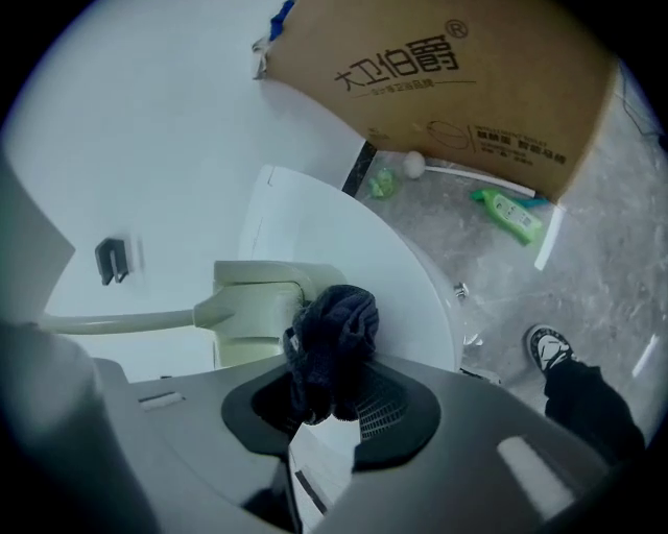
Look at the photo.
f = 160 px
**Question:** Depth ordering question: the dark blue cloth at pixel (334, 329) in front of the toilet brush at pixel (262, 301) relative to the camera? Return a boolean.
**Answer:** true

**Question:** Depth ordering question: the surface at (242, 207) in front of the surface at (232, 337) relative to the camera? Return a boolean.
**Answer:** false

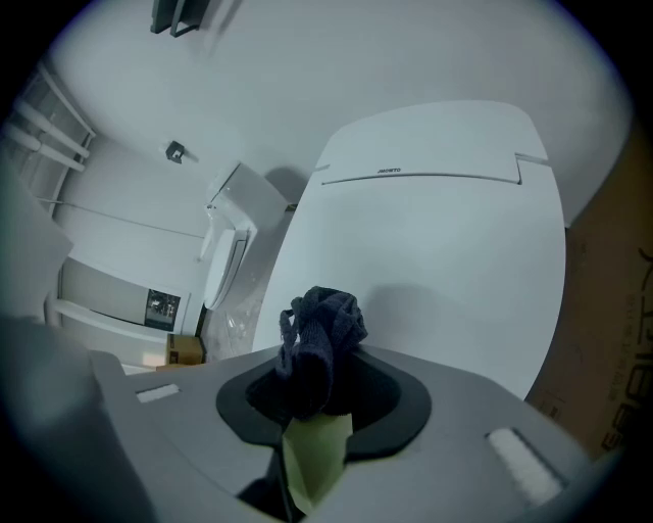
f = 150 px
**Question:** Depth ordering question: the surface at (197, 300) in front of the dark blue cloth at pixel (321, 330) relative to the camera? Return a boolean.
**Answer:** false

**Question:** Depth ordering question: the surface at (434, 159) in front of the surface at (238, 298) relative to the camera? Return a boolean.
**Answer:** true

